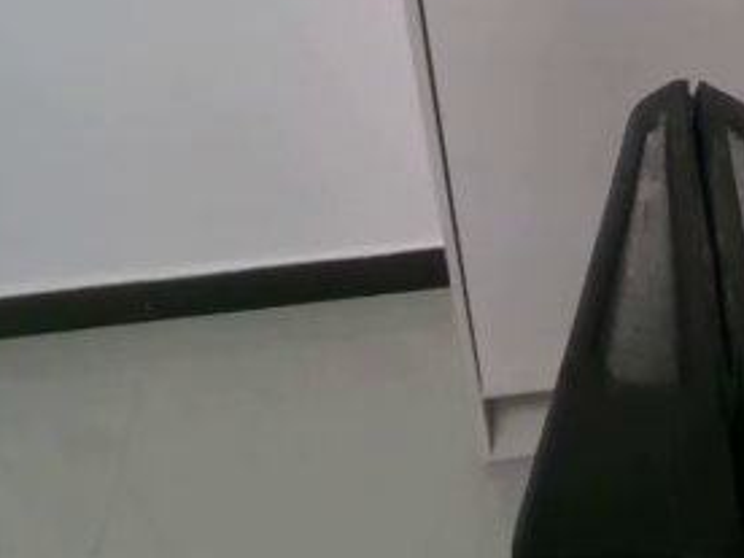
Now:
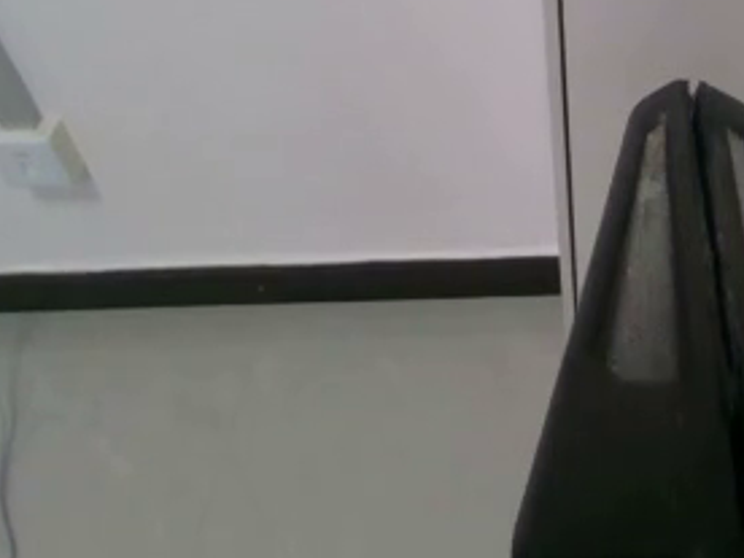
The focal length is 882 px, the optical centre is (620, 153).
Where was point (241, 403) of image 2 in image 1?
[132, 423]
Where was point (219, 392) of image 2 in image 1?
[108, 414]
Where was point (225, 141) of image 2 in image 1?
[93, 155]
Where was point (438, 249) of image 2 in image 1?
[327, 249]
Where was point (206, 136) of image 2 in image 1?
[72, 151]
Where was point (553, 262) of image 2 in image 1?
[439, 254]
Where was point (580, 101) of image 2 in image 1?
[447, 80]
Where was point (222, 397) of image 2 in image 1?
[111, 419]
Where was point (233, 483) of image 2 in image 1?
[129, 505]
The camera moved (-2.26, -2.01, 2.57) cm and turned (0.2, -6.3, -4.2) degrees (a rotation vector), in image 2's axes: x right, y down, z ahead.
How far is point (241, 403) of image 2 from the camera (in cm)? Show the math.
Same point in image 1: (132, 423)
Lens distortion: small
Corrected for the turn = (132, 423) rotated by (-0.2, 6.3, 4.2) degrees = (234, 381)
Parallax in y = 381 − 403 = -22 px
Pixels from centre = 381 − 153 = 228 px
Depth = (focal length × move down − pixels from centre × move ahead) / parallax = (882 × (-2.01) − 228 × 2.57) / (-22) = (-1772.82 − 585.96) / (-22) = -2358.78 / (-22) = 107.2 cm
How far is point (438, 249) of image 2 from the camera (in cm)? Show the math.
Same point in image 1: (327, 249)
Lens distortion: small
Corrected for the turn = (327, 249) rotated by (-0.2, 6.3, 4.2) degrees = (425, 232)
Parallax in y = 232 − 249 = -17 px
Pixels from centre = 232 − 153 = 79 px
Depth = (focal length × move down − pixels from centre × move ahead) / parallax = (882 × (-2.01) − 79 × 2.57) / (-17) = (-1772.82 − 203.03) / (-17) = -1975.85 / (-17) = 116.2 cm
